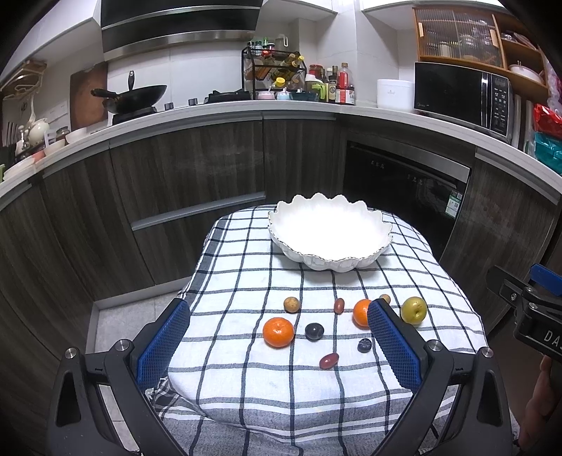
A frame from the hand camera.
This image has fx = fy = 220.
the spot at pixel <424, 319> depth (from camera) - 30 cm
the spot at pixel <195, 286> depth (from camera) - 39 cm
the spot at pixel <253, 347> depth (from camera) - 29 cm
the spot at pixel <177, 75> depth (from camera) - 88 cm
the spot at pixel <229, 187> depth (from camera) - 84 cm
